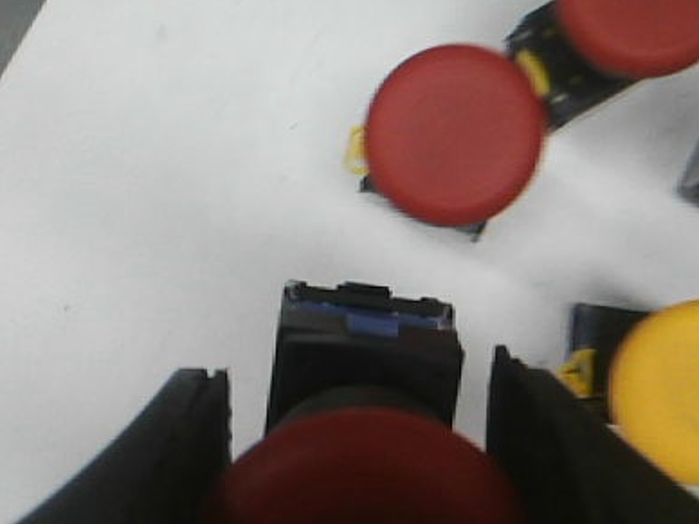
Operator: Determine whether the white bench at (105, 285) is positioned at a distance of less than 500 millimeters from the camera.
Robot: yes
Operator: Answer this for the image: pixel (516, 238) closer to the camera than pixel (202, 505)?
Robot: no
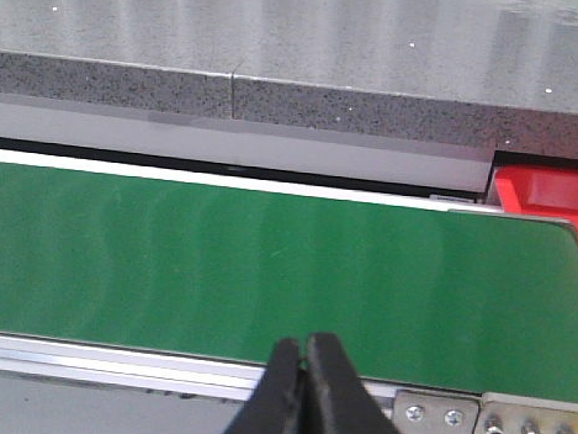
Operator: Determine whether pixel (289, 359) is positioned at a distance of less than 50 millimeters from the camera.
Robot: no
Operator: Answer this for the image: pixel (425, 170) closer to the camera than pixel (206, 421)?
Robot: no
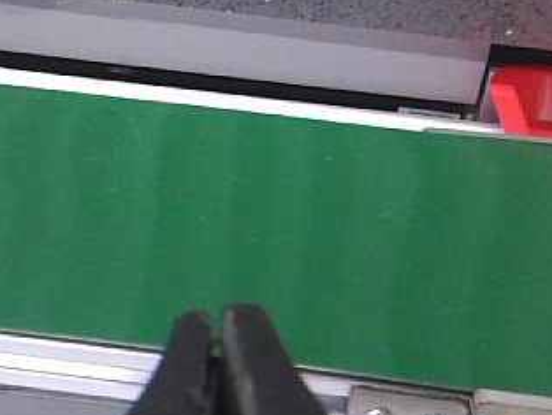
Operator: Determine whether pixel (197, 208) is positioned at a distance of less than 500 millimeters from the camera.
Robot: yes
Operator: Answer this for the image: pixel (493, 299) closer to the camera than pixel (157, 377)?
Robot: no
